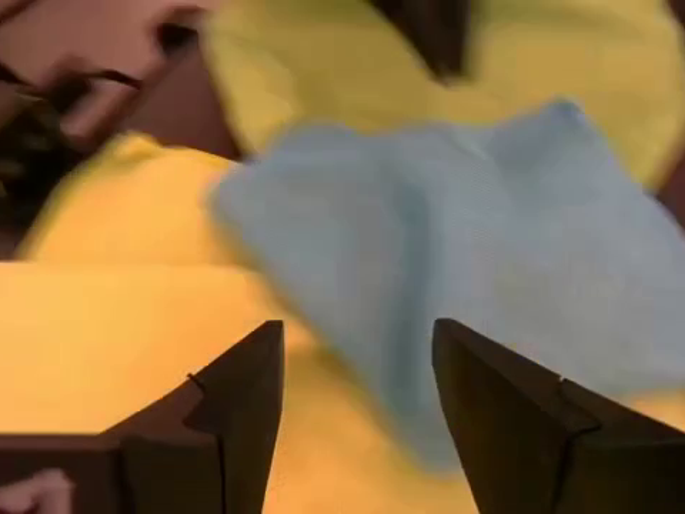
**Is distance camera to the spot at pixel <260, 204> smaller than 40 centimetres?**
Yes.

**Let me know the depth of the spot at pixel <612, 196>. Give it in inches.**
8.6 inches.

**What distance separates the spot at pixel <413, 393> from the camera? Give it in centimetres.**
16.6 centimetres.

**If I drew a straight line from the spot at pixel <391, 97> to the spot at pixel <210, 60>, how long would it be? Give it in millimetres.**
111 millimetres.

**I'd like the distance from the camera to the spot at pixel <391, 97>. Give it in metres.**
0.263 metres.

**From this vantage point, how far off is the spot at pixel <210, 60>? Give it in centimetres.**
27.4 centimetres.

